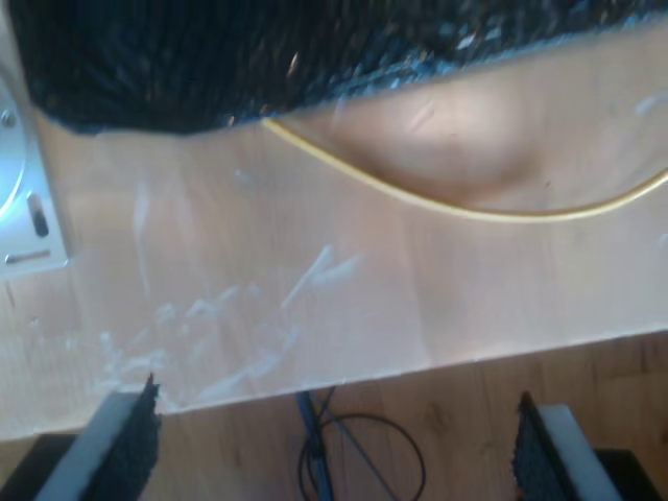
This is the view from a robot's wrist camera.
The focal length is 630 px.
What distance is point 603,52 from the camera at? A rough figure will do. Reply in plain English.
Its depth is about 36 cm.
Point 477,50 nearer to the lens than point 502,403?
Yes
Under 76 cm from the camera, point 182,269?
Yes
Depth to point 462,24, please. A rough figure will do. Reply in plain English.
Point 462,24 sits about 35 cm away.
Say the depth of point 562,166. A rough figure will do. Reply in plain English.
Around 38 cm.
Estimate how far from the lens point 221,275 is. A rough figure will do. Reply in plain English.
Around 42 cm.
